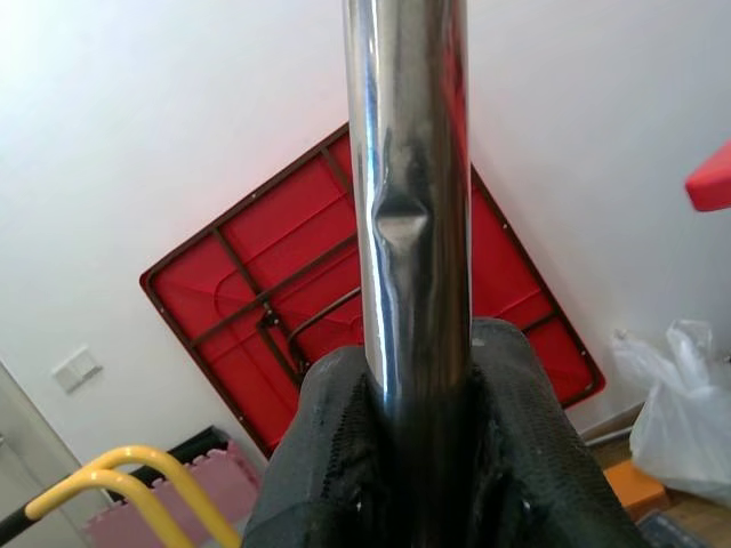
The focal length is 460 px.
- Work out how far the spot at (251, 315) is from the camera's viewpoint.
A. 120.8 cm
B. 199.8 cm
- A.
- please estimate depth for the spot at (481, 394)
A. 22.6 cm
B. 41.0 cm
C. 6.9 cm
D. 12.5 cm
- C.
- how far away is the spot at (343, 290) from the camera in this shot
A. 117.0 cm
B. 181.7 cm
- A.
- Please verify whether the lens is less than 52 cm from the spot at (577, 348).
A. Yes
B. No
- B.
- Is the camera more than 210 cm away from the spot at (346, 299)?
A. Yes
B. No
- B.
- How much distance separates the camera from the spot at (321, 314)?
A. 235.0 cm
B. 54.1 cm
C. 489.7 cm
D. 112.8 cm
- D.
